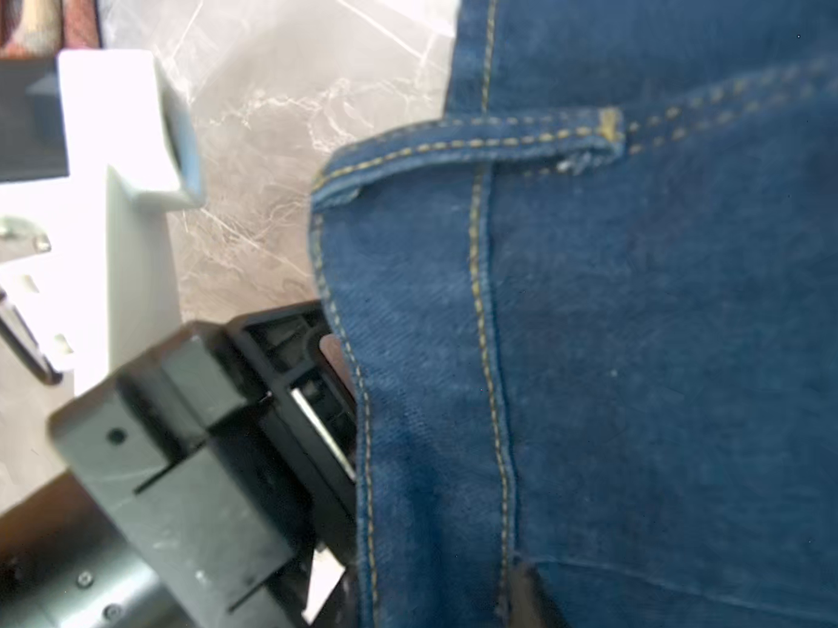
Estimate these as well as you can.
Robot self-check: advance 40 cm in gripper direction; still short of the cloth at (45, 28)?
No
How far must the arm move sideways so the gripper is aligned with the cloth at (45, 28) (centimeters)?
22.0 left
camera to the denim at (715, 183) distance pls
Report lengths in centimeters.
7.7
